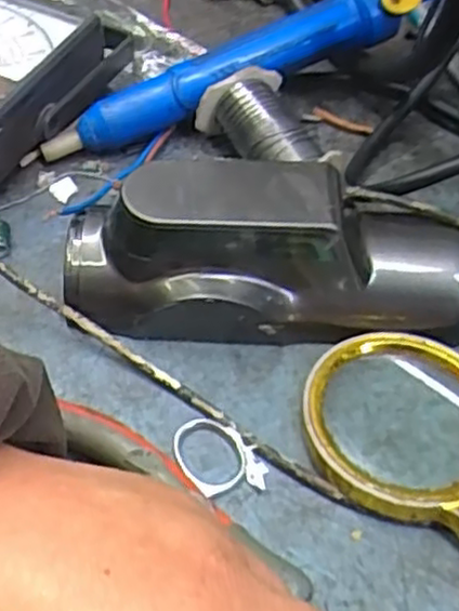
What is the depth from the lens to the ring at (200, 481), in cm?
27.4
